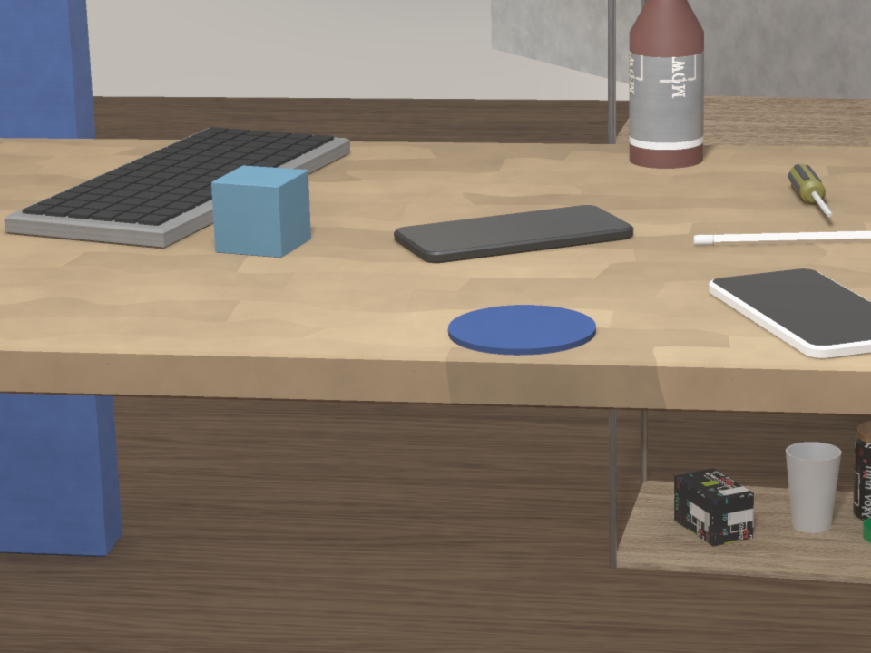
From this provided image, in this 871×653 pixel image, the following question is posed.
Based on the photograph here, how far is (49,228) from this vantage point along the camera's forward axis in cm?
168.2

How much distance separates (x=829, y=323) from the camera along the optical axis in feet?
4.668

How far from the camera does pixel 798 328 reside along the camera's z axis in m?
1.414

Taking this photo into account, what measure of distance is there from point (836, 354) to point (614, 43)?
176.9 centimetres

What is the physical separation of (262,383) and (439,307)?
0.457ft

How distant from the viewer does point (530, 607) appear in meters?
3.210

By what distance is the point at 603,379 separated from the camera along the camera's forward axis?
1.393m

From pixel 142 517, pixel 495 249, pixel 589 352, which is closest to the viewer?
pixel 589 352

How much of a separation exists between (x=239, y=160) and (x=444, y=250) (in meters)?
0.289

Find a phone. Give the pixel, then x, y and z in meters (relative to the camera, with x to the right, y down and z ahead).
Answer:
[801,310], at (0.223, -0.010, 1.449)

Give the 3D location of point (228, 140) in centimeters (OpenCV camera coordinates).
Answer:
(-16.6, -14.9, 190.2)

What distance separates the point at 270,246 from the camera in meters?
1.622

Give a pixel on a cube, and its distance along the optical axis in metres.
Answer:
(261, 211), 1.617 metres

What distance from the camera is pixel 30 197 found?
70.99 inches

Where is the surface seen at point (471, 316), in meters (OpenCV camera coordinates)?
(0.022, -0.006, 1.467)

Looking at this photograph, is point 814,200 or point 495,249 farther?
point 814,200

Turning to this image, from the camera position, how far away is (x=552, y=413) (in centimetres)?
395.8

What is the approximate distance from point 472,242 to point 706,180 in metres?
0.265
